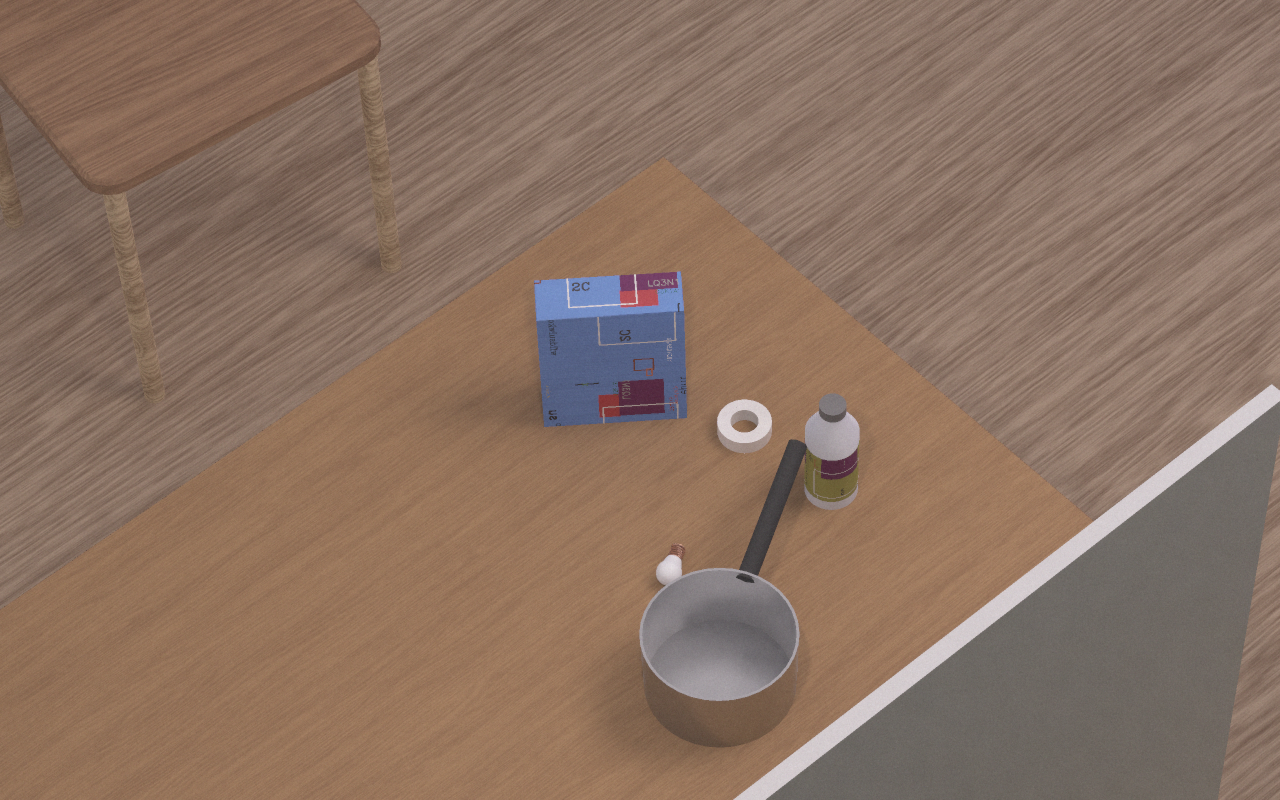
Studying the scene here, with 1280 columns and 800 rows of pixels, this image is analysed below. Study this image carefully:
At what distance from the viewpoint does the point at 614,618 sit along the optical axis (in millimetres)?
4345

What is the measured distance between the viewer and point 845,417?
4.334 m

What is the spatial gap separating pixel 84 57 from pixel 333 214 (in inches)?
21.59

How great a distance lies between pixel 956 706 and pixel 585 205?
179.2 centimetres

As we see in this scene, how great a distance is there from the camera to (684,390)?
14.656 ft

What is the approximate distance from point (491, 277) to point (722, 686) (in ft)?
2.079

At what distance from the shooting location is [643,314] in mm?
4354

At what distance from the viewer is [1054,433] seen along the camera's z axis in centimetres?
526.8

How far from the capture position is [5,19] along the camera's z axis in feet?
16.877

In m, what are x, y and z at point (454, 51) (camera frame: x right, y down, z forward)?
(-0.267, -0.501, 5.711)

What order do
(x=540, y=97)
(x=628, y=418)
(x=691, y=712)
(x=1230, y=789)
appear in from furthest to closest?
(x=540, y=97) > (x=1230, y=789) > (x=628, y=418) > (x=691, y=712)

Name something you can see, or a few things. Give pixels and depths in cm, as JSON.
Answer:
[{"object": "bulb", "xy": [671, 565], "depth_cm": 435.2}, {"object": "box", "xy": [611, 348], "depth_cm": 439.9}]

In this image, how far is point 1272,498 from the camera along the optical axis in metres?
5.194

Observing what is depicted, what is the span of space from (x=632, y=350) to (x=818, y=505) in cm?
27.0

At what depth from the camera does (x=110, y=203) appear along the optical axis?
500.8 cm

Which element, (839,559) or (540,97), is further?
(540,97)

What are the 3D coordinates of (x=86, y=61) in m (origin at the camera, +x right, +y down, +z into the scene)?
(-0.710, -0.434, 5.096)

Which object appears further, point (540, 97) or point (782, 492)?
point (540, 97)
